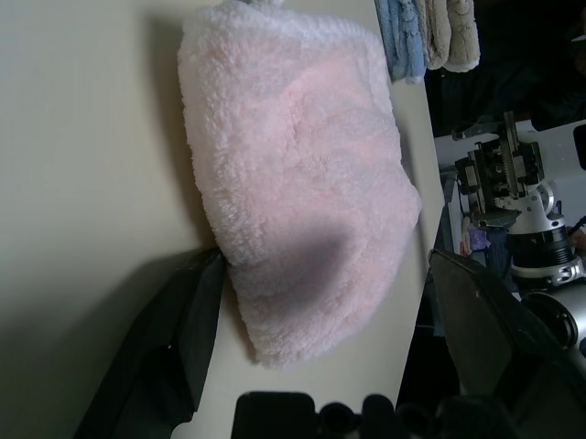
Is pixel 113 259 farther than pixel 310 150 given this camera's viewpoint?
No

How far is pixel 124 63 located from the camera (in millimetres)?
102

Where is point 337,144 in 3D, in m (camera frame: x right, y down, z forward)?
(0.018, -0.032, 0.144)

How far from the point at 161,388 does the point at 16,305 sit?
34 mm

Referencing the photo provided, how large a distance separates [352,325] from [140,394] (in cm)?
9.5

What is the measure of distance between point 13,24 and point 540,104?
1.25 meters

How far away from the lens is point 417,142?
0.54 m

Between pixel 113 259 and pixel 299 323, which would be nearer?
pixel 113 259

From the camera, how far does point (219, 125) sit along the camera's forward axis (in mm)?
107

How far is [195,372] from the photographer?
8.7 centimetres

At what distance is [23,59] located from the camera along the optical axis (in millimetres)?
79

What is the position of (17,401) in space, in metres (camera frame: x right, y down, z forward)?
(-0.056, 0.036, 0.072)

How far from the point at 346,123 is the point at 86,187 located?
10.0cm

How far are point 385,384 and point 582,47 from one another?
43.70 inches

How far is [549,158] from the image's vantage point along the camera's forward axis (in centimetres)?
30.8

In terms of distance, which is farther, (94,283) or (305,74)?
(305,74)

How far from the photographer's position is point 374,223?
0.515 ft

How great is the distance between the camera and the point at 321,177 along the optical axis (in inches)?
5.28

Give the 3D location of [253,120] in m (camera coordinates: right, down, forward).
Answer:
(-0.013, -0.033, 0.113)

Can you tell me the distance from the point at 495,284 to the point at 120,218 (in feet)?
0.33

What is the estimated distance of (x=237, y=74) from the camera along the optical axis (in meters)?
0.11
